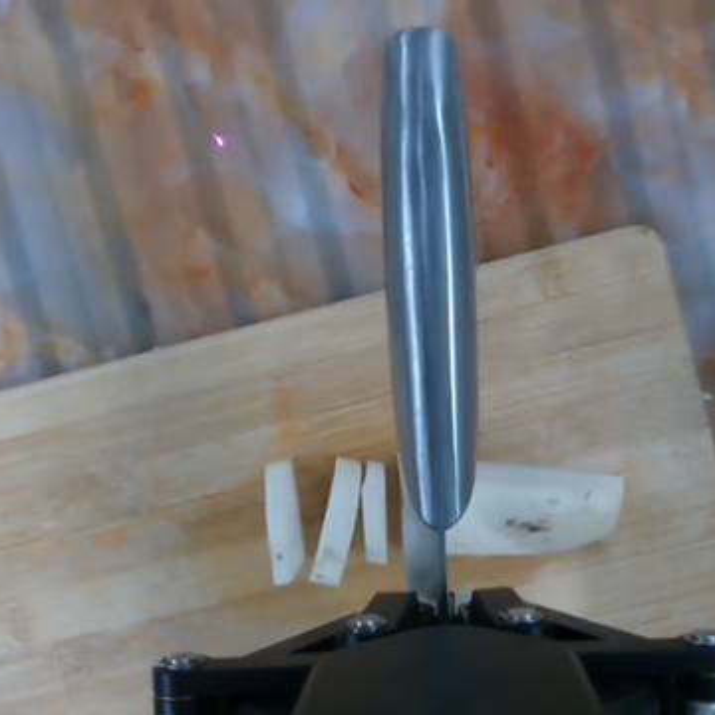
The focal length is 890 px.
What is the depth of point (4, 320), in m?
0.357
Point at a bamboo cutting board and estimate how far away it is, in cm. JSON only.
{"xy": [44, 507], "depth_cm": 34.6}
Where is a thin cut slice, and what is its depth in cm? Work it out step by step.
Position in the image: (283, 519)
Endpoints: (275, 464), (291, 580)
Apparent size = sqrt((291 - 275)**2 + (580 - 464)**2) = 117 px
Physical size ~ 4.5 cm
Distance from the camera = focal length * physical size / apparent size = 890 * 4.5 / 117 = 34.2 cm
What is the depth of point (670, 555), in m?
0.341
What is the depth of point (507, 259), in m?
0.334
